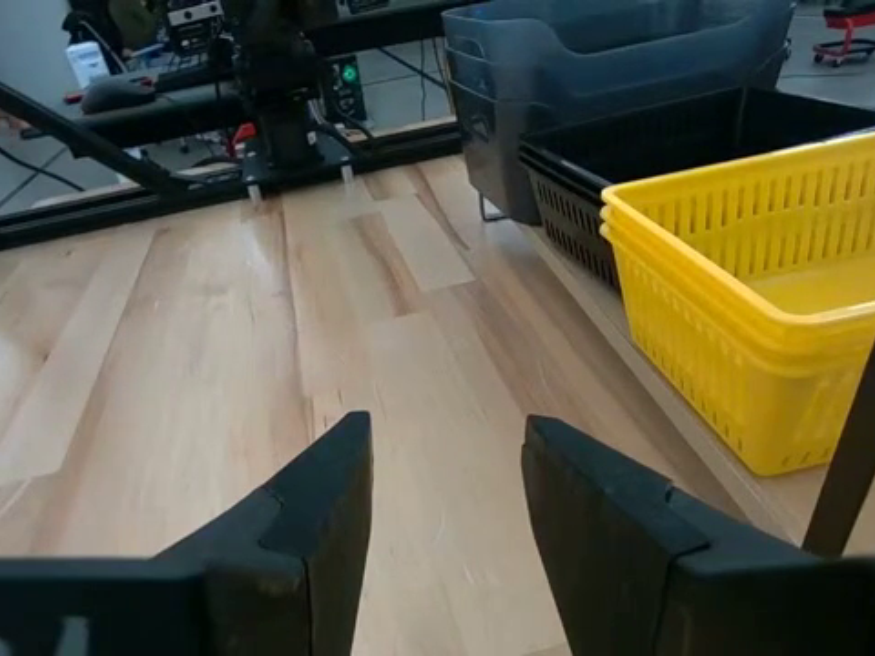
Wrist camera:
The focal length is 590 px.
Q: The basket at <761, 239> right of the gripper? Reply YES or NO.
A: YES
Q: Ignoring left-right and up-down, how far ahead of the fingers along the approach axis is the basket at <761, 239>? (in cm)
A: 17.0 centimeters
